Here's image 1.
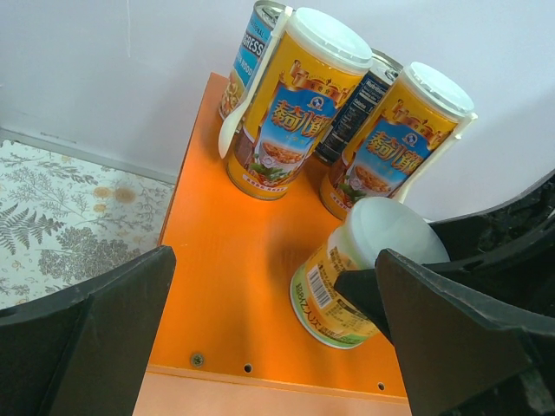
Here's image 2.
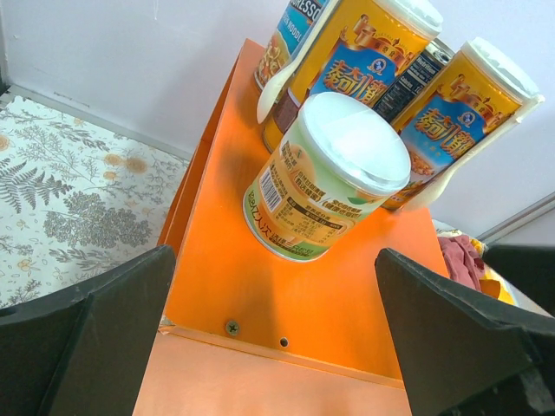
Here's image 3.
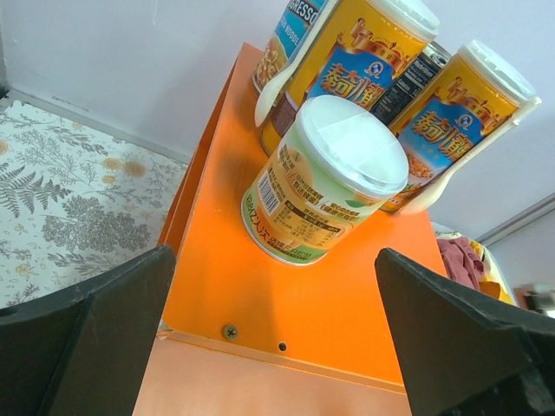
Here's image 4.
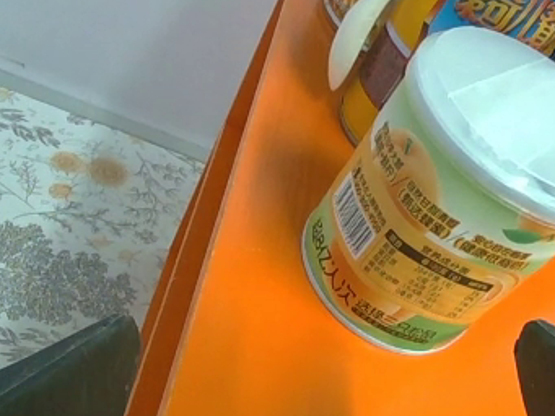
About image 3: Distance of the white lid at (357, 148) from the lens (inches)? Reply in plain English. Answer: The scene depth at the white lid at (357, 148) is 7.2 inches.
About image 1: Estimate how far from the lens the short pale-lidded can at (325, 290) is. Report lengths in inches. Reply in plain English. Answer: Relative to the camera, the short pale-lidded can at (325, 290) sits at a depth of 8.6 inches.
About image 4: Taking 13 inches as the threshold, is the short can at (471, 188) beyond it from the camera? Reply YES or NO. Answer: NO
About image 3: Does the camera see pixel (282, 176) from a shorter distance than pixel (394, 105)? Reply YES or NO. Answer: YES
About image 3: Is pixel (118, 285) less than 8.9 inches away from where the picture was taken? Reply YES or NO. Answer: YES
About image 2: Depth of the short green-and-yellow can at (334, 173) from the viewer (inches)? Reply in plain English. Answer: Along the camera's viewing axis, the short green-and-yellow can at (334, 173) is 6.8 inches out.
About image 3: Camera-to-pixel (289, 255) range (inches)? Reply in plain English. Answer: The camera is separated from pixel (289, 255) by 8.7 inches.
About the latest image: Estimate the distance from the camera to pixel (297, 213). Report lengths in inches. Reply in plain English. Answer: Pixel (297, 213) appears at a camera distance of 9.6 inches.
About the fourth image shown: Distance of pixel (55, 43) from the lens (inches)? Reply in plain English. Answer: From where the picture was taken, pixel (55, 43) is about 27.2 inches away.
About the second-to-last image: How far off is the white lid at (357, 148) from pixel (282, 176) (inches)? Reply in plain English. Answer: Measured point to point, pixel (282, 176) and the white lid at (357, 148) are 1.7 inches apart.
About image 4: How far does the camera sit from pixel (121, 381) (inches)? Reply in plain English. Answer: The estimated depth of pixel (121, 381) from the camera is 5.6 inches.
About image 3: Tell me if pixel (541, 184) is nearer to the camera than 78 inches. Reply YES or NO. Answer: YES
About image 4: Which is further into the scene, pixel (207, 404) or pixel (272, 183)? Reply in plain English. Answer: Ranking pixel (207, 404) and pixel (272, 183) by depth, the farther comes out as pixel (272, 183).
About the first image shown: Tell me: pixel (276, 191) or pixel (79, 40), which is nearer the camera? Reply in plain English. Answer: Pixel (276, 191) and pixel (79, 40) differ in depth, and the closer of them is pixel (276, 191).
